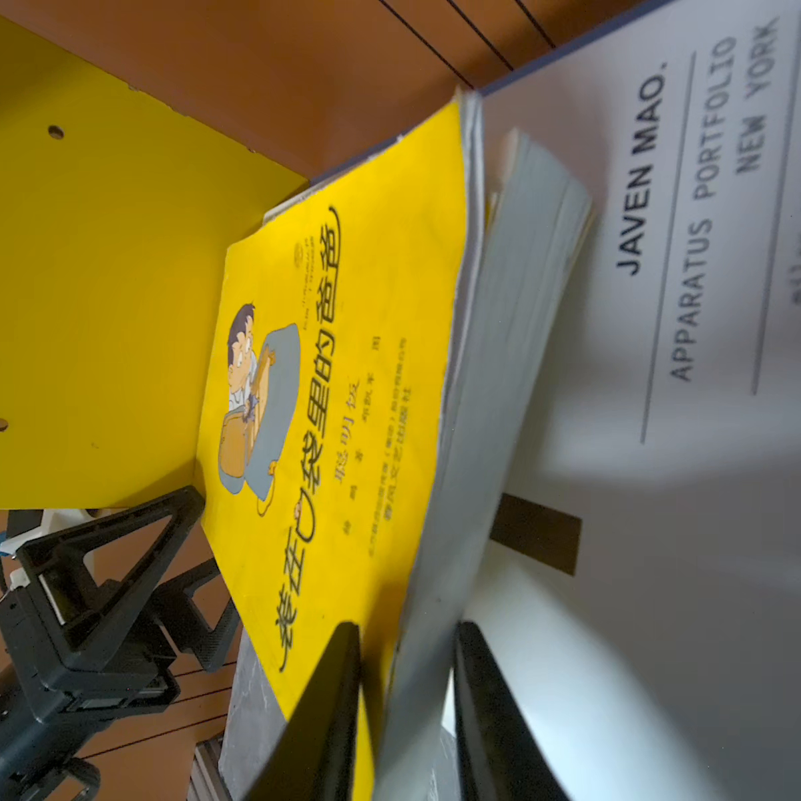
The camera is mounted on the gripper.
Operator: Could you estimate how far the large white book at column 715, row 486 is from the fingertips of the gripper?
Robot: approximately 2.7 inches
